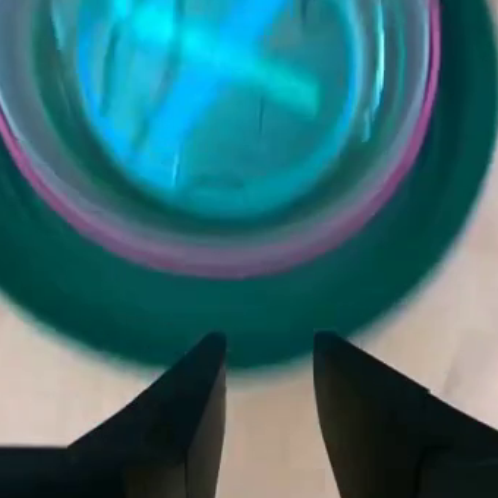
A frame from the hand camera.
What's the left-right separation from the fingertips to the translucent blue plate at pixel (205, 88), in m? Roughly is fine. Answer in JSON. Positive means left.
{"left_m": 0.02}
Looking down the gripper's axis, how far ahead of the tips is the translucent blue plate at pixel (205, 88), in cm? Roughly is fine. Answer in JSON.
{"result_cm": 12}
